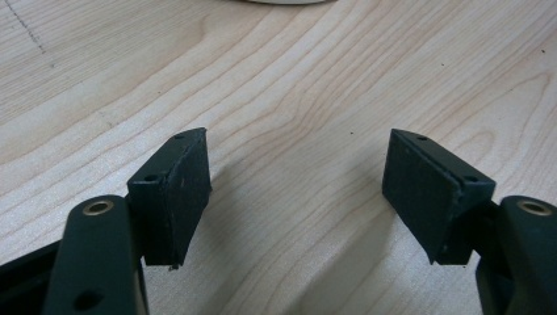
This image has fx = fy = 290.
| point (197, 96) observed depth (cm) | 12.3 |
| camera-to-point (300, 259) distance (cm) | 9.6 |
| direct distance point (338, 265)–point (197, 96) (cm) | 8.8 |
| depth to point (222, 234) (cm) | 9.9 |
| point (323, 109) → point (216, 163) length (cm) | 5.0 |
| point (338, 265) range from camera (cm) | 9.5 |
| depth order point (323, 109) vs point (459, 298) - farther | point (323, 109) |
